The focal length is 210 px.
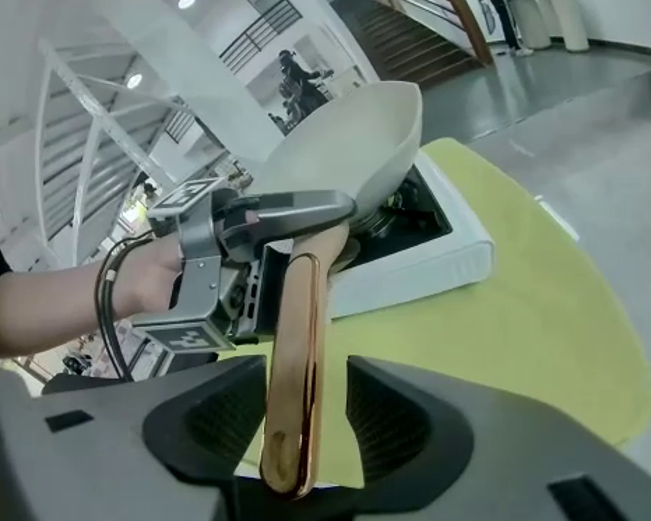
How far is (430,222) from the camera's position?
214 millimetres

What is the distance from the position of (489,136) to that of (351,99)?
4.458ft

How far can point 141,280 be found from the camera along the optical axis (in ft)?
0.456

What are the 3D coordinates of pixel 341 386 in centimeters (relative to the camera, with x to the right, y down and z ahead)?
(2.2, 15.5, 24.0)

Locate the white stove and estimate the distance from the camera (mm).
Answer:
(435, 249), 204 mm

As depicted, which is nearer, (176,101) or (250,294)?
(250,294)

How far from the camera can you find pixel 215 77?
30.83 inches

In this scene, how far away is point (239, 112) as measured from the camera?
35.82 inches

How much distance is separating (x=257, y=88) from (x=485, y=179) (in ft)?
18.948

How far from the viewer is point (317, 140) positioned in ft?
1.237

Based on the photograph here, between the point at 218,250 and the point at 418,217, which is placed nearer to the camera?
the point at 218,250

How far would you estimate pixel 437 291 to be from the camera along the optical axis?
23.6cm

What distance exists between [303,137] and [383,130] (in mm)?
159

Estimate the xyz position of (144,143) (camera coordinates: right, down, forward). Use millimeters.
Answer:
(-1145, -758, 968)

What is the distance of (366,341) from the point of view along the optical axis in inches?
10.32

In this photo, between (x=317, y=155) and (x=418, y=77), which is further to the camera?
(x=418, y=77)

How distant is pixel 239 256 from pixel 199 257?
0.039 meters

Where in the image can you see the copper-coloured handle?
(295, 359)

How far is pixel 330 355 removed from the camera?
27.7cm
